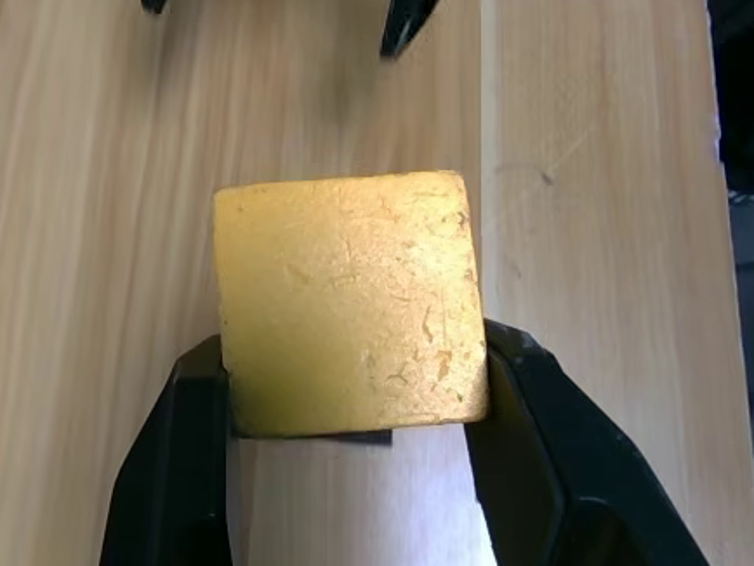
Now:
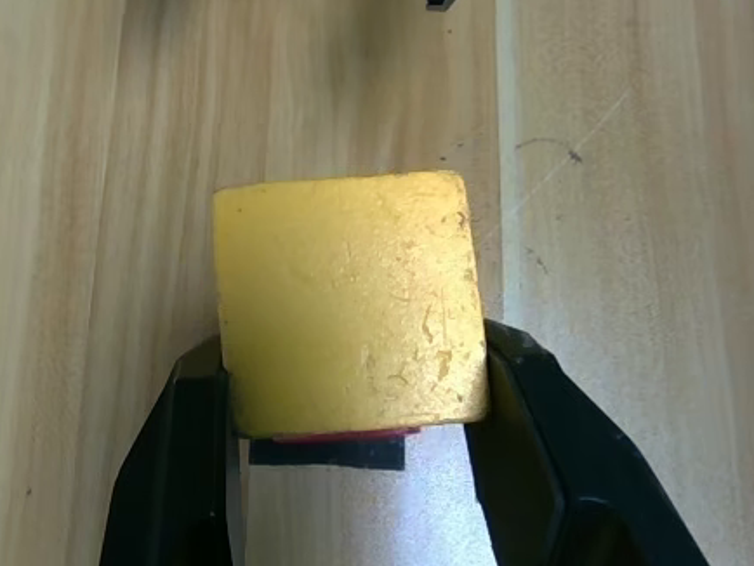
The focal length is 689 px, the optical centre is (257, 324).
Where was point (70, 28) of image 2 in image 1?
[115, 63]
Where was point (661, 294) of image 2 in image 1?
[619, 298]
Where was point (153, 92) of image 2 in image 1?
[184, 119]
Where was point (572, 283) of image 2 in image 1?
[542, 287]
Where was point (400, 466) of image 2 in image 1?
[388, 441]
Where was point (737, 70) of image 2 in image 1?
[691, 107]
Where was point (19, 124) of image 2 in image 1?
[69, 144]
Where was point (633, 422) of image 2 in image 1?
hidden
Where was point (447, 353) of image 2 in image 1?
moved
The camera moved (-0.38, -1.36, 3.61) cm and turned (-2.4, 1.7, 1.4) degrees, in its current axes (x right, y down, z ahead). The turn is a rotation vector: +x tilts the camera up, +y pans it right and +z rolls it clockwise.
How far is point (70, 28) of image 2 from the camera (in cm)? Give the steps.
Match in image 1: (115, 63)
Lens distortion: small
Without the rotation = (115, 63) rotated by (2.4, -1.7, -1.4) degrees = (84, 31)
Shift in x = 84 − 70 = 14 px
Pixels from centre = 84 − 257 = -173 px
Depth = (focal length × move right − pixels from centre × move ahead) ÷ shift = (689 × (-0.38) − (-173) × 3.61) ÷ 14 = (-261.82 − (-624.53)) ÷ 14 = 362.71 ÷ 14 = 25.9 cm
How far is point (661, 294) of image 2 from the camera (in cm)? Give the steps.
Match in image 1: (619, 298)
Lens distortion: small
Without the rotation = (619, 298) rotated by (2.4, -1.7, -1.4) degrees = (593, 261)
Shift in x = 593 − 661 = -68 px
Pixels from centre = 593 − 257 = 336 px
Depth = (focal length × move right − pixels from centre × move ahead) ÷ shift = (689 × (-0.38) − 336 × 3.61) ÷ (-68) = (-261.82 − 1212.96) ÷ (-68) = -1474.78 ÷ (-68) = 21.7 cm
